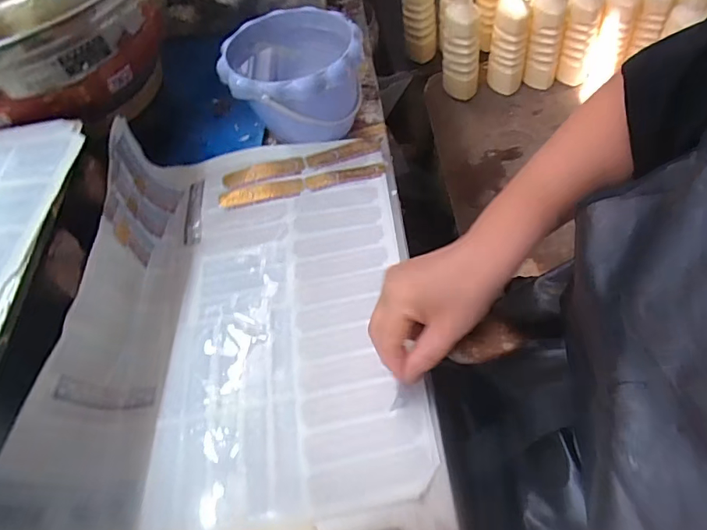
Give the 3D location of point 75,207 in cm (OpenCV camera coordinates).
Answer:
(-22.8, -4.9, 43.4)

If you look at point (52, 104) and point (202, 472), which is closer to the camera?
point (202, 472)

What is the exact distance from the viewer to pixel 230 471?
387 mm

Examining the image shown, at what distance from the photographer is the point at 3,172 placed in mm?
437

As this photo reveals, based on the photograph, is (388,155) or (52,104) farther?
(388,155)

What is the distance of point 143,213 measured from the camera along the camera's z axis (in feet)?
1.742

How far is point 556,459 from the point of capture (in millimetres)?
292

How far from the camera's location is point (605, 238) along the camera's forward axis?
25.6 cm

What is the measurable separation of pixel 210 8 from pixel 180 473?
2.082 ft

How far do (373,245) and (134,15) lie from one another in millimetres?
317

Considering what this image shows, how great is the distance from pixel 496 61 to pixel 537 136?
0.195 metres

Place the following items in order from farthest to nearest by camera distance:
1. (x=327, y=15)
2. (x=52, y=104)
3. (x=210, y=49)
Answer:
1. (x=210, y=49)
2. (x=327, y=15)
3. (x=52, y=104)

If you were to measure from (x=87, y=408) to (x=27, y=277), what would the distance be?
0.384ft

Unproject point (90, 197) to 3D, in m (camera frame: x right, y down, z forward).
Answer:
(-0.226, -0.060, 0.453)

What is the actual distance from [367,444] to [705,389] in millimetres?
256

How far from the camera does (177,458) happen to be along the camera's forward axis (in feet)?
1.335

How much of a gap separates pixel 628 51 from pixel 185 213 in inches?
37.54

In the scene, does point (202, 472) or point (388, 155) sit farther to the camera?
point (388, 155)

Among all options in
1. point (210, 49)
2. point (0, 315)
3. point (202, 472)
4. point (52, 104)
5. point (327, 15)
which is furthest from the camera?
point (210, 49)

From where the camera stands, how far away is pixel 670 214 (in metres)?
0.224

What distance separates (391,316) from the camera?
34.7cm

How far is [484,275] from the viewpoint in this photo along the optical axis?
0.335m

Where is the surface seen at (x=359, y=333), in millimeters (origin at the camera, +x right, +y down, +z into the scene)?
(9, 63, 433)
